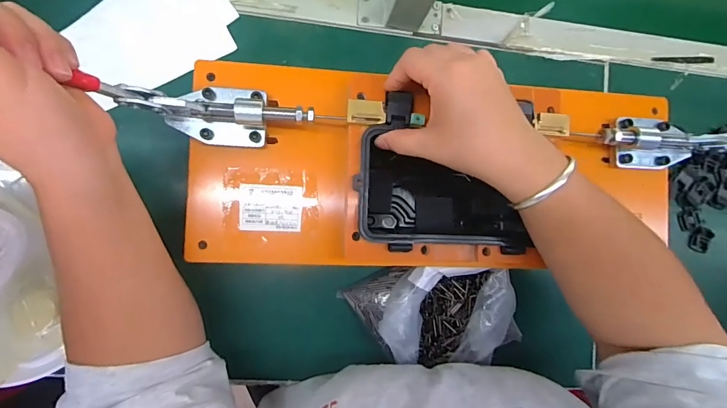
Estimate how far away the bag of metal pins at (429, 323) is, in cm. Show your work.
Opposite edges: (337, 293), (515, 293)
Physical span: about 18.7 cm
Span in pixels = 515 - 337 = 178 px
Focal length: about 380 px
Distance = focal length * physical span / span in pixels = 380 * 18.7 / 178 = 39.9 cm
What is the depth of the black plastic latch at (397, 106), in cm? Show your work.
Opposite edges: (398, 90), (398, 127)
Physical span: about 3.1 cm
Span in pixels = 127 - 90 = 37 px
Distance = focal length * physical span / span in pixels = 380 * 3.1 / 37 = 31.8 cm
